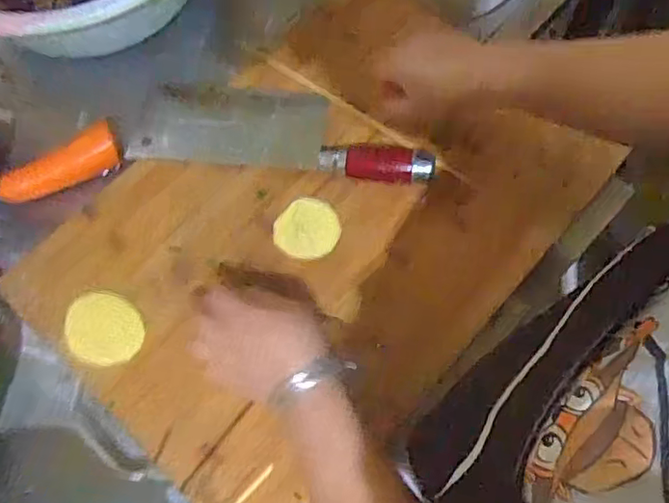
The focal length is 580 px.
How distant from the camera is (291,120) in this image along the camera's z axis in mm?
595

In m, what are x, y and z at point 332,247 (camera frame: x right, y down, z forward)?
(-0.002, -0.004, 0.542)

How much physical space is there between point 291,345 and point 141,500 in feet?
0.840

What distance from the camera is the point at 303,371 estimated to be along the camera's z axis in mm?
416

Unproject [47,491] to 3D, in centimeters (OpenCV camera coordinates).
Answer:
(-25.8, 21.6, 52.9)

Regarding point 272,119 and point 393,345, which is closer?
point 393,345

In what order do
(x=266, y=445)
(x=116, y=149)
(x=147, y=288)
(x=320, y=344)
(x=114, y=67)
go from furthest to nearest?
(x=114, y=67)
(x=116, y=149)
(x=147, y=288)
(x=266, y=445)
(x=320, y=344)

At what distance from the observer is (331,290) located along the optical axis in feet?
1.726

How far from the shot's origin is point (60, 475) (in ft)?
1.764

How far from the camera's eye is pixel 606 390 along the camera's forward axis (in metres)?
0.215

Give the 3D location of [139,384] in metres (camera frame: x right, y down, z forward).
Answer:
(-0.167, 0.114, 0.503)

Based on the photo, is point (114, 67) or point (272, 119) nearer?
point (272, 119)

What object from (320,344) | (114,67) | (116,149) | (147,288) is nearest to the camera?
(320,344)

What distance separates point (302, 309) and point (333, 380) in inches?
2.55

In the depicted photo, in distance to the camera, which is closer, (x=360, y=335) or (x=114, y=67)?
(x=360, y=335)

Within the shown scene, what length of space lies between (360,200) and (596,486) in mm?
385

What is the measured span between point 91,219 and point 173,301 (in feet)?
0.415

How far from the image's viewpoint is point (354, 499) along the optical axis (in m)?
0.376

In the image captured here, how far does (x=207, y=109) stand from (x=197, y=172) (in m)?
0.075

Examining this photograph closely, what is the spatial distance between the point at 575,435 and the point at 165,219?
0.436m

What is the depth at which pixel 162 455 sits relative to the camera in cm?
48.9

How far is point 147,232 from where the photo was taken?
55.5 cm

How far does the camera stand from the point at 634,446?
0.634 feet
